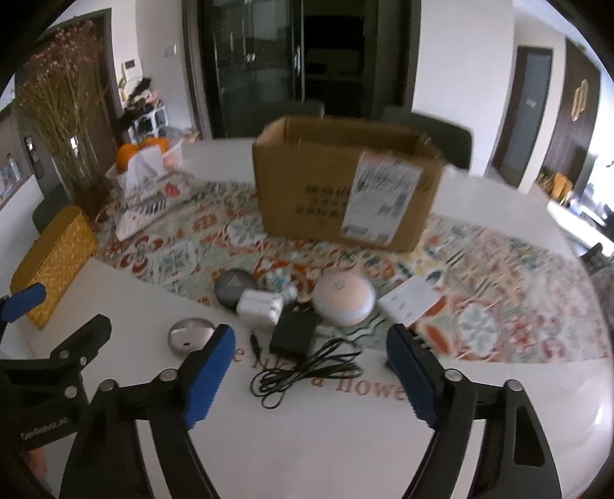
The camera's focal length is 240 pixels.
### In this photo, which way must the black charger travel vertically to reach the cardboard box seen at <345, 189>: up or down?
Up

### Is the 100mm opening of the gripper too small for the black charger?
No

